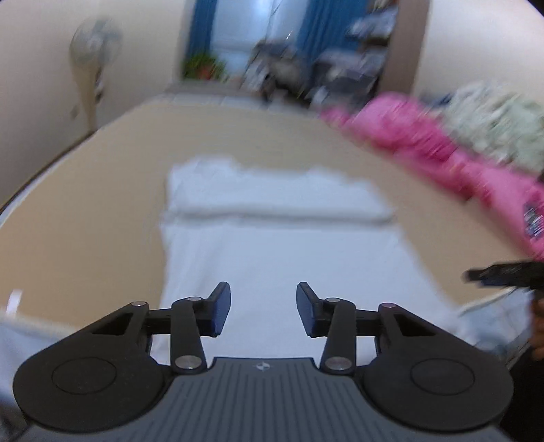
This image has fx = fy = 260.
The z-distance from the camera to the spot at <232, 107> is 143 cm.
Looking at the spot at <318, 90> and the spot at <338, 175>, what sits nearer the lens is the spot at <338, 175>.
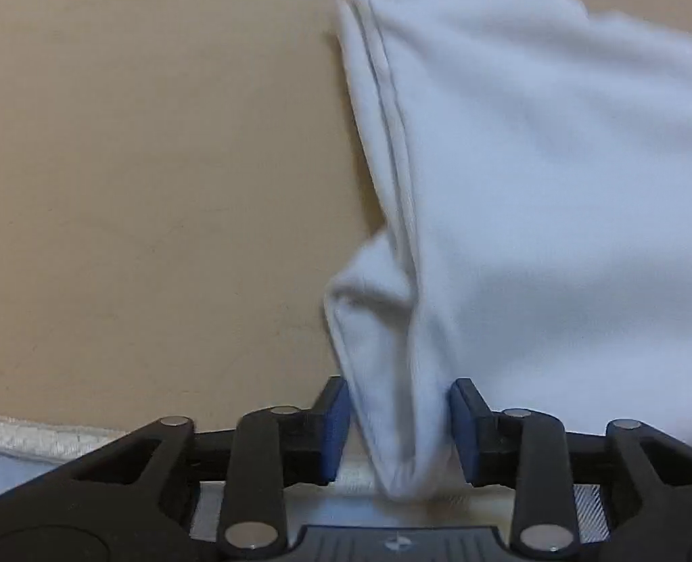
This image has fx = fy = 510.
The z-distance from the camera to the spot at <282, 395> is 16 cm.
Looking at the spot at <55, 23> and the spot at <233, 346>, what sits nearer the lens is the spot at <233, 346>.
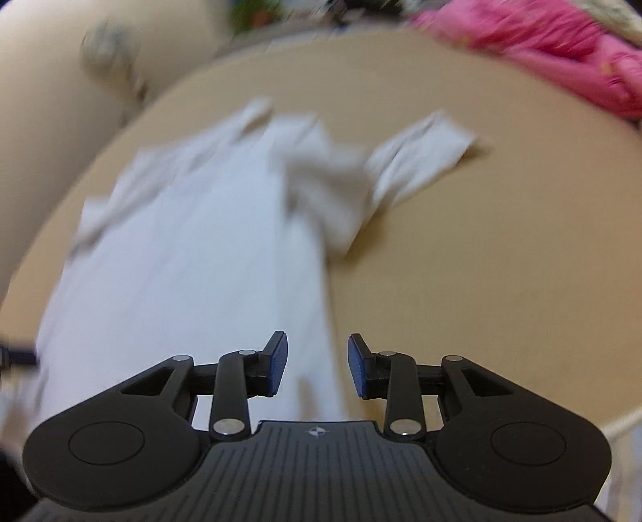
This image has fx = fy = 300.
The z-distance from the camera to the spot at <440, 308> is 22 cm.
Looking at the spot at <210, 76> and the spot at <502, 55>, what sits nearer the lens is the spot at <502, 55>.
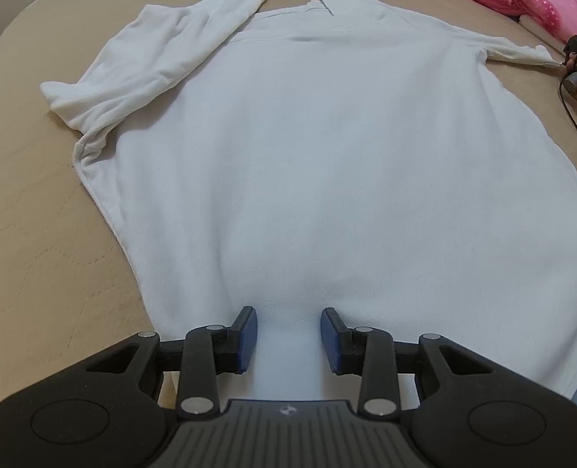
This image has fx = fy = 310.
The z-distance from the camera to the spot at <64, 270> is 16 cm.
